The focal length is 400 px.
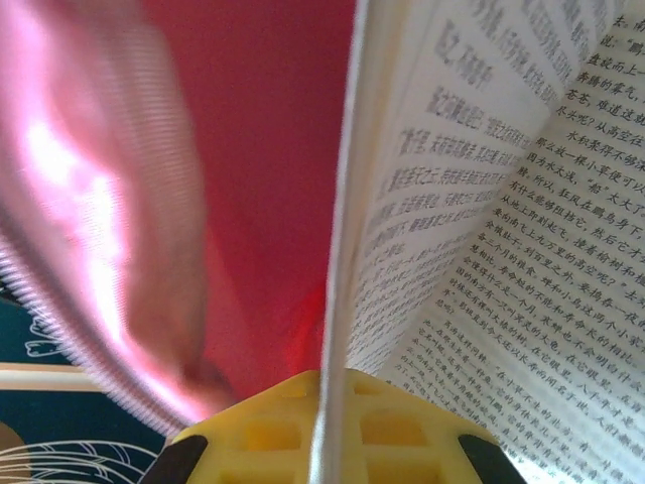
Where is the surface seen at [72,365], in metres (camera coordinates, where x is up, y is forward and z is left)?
(-0.187, 0.618, 0.392)

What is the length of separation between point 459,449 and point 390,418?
0.046ft

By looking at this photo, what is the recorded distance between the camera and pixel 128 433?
2.236 feet

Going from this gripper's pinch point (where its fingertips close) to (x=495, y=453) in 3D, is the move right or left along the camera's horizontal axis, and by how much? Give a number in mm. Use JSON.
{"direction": "right", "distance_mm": 23}

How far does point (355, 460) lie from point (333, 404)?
0.051 ft

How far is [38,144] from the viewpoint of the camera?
127 millimetres

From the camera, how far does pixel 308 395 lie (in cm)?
7.7

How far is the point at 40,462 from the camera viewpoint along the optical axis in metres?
0.625

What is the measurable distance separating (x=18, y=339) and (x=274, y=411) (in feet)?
2.215

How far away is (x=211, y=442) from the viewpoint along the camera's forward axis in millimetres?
61

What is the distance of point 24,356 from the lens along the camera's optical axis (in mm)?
585

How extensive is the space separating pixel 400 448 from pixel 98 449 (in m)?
0.783

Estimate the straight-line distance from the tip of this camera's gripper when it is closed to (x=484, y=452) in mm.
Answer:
42

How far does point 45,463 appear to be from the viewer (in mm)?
629

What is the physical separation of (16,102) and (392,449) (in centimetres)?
14.5

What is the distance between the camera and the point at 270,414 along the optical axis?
7.0 centimetres

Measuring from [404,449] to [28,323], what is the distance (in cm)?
68.6

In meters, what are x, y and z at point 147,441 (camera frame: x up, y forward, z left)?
(-0.346, 0.700, 0.310)

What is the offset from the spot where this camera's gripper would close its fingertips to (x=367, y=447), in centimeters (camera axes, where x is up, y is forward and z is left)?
(0.4, -3.4, -0.5)

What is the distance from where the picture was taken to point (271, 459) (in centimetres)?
5.8

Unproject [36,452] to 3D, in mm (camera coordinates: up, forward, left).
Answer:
(-324, 620, 449)
